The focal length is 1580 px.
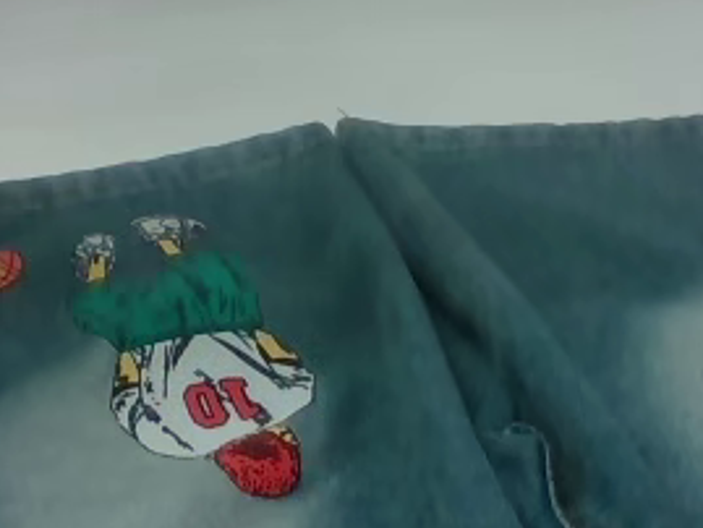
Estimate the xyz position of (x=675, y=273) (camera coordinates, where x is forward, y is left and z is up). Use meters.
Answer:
(0.534, -0.109, -0.003)

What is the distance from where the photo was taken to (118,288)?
0.52 metres

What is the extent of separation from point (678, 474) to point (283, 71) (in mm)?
315

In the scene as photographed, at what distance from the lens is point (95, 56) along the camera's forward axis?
70.4 cm

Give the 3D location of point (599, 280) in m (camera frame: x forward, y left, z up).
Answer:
(0.527, -0.083, -0.006)

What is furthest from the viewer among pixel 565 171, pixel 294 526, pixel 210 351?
pixel 565 171

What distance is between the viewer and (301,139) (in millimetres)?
611

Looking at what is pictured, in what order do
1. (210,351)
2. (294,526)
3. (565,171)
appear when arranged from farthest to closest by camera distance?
(565,171) > (210,351) > (294,526)

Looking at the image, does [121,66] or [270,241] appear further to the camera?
[121,66]

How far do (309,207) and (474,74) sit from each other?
0.16 m

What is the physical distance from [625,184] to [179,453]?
22.6cm

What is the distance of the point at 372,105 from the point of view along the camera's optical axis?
65.8 cm

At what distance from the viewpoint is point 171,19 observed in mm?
744

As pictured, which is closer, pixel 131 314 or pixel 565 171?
pixel 131 314

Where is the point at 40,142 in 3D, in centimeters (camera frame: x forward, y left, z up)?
(62.4, 12.2, 4.8)

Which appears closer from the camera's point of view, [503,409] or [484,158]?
[503,409]

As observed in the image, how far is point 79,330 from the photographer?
498mm

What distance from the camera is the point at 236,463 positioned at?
43.7 cm

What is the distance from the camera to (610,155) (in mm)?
613

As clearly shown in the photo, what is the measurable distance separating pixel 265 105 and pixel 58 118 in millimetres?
84

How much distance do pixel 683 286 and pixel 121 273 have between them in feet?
0.61

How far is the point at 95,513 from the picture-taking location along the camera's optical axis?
16.51 inches

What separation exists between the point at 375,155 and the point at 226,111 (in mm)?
98
